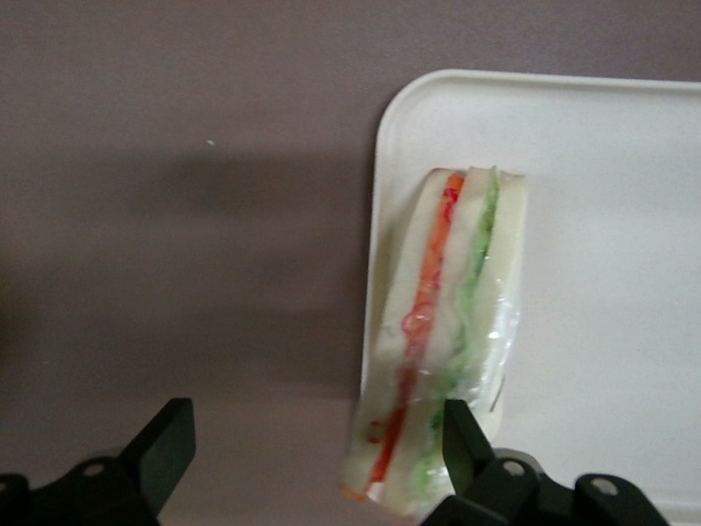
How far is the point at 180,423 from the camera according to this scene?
137 millimetres

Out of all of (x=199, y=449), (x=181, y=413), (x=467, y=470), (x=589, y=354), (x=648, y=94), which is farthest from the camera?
(x=199, y=449)

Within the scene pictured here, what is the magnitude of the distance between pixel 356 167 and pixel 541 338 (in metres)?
0.145

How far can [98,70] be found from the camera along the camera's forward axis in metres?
0.207

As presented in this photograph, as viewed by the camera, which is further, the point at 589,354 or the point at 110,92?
the point at 589,354

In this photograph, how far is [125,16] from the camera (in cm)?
20.0

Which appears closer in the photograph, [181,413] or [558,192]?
[181,413]

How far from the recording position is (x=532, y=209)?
223 mm

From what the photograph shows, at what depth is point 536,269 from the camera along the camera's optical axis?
0.765 feet

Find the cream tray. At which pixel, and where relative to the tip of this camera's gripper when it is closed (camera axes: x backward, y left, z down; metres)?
(613, 275), offset (-0.070, -0.156, -0.049)

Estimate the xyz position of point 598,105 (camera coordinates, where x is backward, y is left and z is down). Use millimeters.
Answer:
(-206, -120, -80)

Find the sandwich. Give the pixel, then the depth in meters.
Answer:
(444, 330), 0.157 meters

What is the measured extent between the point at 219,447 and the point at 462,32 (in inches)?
11.10

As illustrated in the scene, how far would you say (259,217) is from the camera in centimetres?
23.0

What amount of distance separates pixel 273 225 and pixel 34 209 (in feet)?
0.432

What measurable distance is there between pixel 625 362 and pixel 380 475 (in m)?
0.177

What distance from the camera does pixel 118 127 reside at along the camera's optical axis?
0.709ft

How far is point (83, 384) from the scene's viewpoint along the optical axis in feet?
0.878

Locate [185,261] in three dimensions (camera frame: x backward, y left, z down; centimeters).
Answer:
(-23.9, 9.5, -0.4)
